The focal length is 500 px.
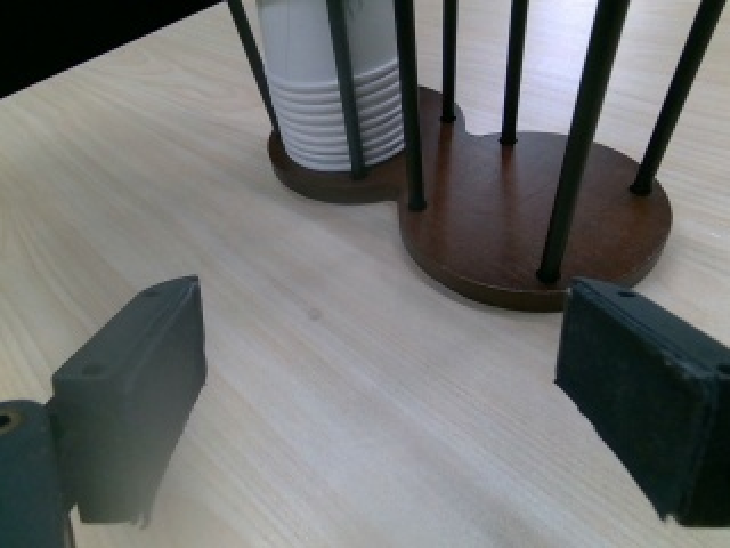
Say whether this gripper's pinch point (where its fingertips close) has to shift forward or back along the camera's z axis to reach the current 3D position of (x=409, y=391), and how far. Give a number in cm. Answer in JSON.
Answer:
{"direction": "forward", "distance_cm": 5.4}

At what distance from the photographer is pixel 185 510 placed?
14.7 centimetres

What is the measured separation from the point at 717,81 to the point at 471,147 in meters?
0.151

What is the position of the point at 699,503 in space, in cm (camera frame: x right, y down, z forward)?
(4.5, 3.1, 7.0)

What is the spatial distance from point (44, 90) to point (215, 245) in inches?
12.23

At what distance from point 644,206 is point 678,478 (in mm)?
156

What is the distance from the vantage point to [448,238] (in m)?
0.202

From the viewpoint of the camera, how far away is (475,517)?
138mm

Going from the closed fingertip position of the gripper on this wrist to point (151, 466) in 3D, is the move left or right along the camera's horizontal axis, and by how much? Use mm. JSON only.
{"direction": "left", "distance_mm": 34}

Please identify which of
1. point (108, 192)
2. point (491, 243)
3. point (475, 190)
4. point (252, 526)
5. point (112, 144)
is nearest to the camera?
point (252, 526)

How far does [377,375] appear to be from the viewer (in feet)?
0.569

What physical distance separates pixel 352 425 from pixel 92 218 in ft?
0.642

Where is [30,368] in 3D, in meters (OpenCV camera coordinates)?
(-0.136, 0.039, 0.194)

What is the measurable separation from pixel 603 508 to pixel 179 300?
12.3 centimetres

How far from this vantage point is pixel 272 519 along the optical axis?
0.468ft

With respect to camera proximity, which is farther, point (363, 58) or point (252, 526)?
point (363, 58)

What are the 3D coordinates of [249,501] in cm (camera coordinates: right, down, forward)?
(-3.5, 6.8, 14.7)

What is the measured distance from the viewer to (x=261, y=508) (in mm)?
145

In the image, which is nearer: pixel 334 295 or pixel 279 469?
pixel 279 469

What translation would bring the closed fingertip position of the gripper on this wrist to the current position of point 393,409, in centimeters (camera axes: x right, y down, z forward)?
(0.7, 3.8, 5.1)

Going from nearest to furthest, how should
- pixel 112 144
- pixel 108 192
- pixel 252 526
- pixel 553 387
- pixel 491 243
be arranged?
pixel 252 526
pixel 553 387
pixel 491 243
pixel 108 192
pixel 112 144

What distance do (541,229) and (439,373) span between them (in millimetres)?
74

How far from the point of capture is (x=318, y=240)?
0.227 metres

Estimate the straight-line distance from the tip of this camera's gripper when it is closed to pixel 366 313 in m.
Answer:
0.081

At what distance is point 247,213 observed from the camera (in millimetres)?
249

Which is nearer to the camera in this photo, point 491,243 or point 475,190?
point 491,243

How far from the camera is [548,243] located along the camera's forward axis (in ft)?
0.552
